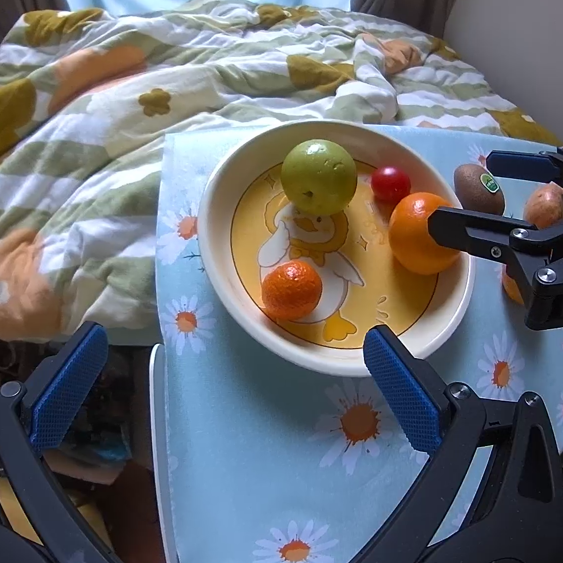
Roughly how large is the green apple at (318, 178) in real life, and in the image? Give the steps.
True size ~ 5.1 cm
Edge pixels: (318, 139), (318, 214)
Size in the image = 214 - 139 = 75 px
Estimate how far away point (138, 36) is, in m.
0.597
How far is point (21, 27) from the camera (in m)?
0.573
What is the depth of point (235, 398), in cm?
16.7
